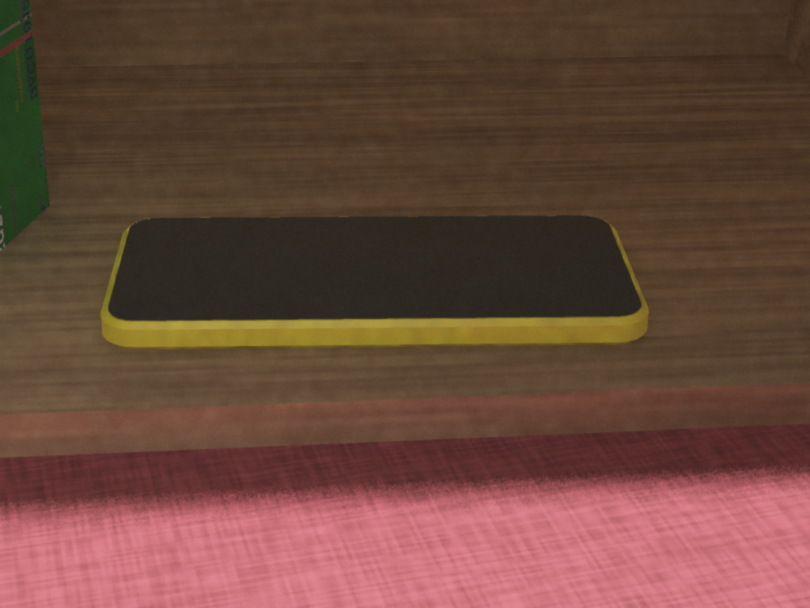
[request] what's the real distance the phone near <372, 283> to pixel <622, 227>
(in mm) Tell me briefly.
[reply] Best guess: 96 millimeters.
[request] Depth to pixel <509, 213>, please. (in mm) Answer in a sentence.
[reply] It's 485 millimeters away.
[request] Could you estimate how far the phone near <372, 283> is from the camera? (in mm) Tell me briefly.
[reply] Somewhere near 420 millimeters.
[request] distance pixel <369, 165> and pixel <285, 359>
(in mm) Tell me briefly.
[reply] 137 millimeters or so.
[request] How far apart, point to point, are pixel <400, 279> and pixel <281, 218>? (in mm) Tell me briefly.
[reply] About 54 millimeters apart.
[request] Pixel <369, 165> is less than 300 millimeters from camera, true? Yes or no?
[reply] No.
[request] Not the pixel distance, the real one: how far is pixel <609, 142> from pixel <509, 213>? (in mm) Answer in a sentence.
[reply] I'd say 74 millimeters.
[request] Give me the depth of pixel <622, 227>. (in mm) Tell me briefly.
[reply] Approximately 476 millimeters.
